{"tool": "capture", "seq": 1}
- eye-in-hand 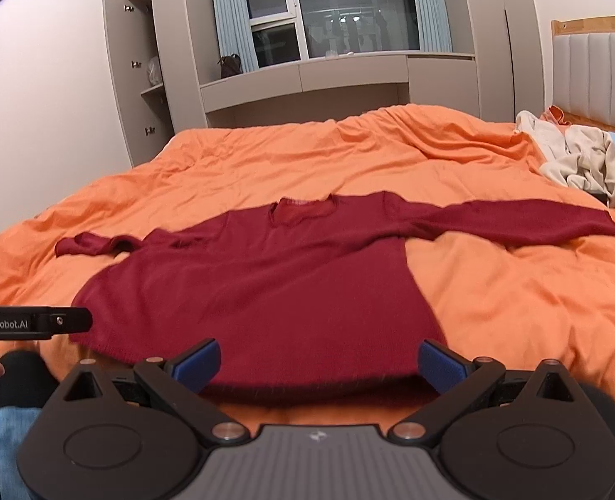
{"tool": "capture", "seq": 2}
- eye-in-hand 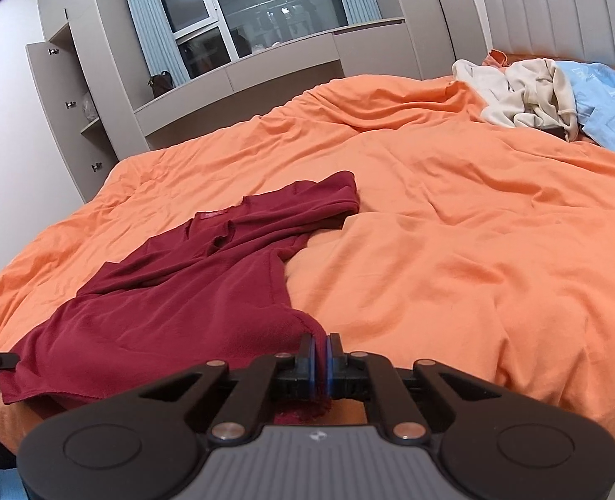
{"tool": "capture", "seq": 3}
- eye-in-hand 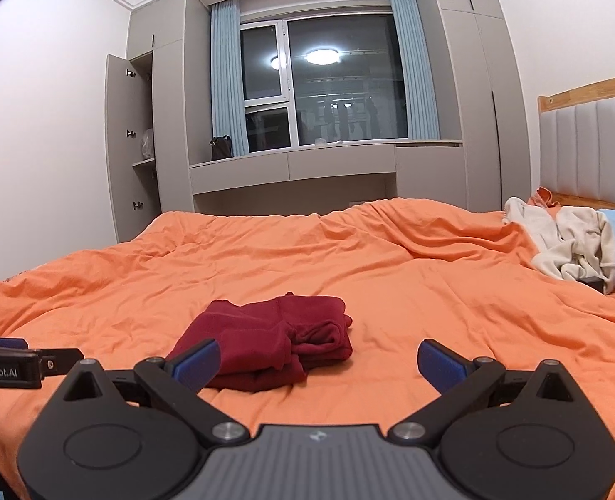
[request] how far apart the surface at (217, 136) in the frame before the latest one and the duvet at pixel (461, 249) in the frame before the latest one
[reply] 1.2 m.
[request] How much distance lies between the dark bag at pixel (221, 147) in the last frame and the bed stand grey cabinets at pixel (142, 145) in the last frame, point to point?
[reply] 0.7 m.
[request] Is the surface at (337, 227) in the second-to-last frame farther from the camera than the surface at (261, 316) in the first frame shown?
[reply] Yes.
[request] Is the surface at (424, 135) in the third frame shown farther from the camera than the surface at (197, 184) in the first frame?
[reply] Yes.
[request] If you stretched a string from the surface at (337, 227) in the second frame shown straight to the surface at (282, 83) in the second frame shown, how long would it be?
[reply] 1.8 m.
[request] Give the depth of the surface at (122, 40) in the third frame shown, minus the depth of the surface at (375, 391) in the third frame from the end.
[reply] 1.6 m.
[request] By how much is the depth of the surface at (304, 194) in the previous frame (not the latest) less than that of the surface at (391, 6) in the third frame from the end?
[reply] 1.5 m.
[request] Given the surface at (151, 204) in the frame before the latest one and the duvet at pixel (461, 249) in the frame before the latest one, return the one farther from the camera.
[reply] The surface at (151, 204) in the frame before the latest one.
